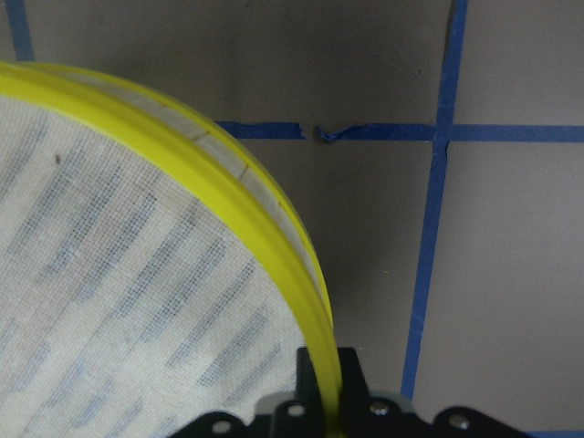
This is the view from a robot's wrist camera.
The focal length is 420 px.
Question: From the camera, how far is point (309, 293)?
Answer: 11 centimeters

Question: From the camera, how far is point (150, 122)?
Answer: 10 centimeters

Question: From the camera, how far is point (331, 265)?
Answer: 28 centimeters

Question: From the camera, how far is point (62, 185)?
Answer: 14 centimeters

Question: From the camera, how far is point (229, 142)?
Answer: 15 centimeters

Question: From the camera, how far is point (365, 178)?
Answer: 26 centimeters

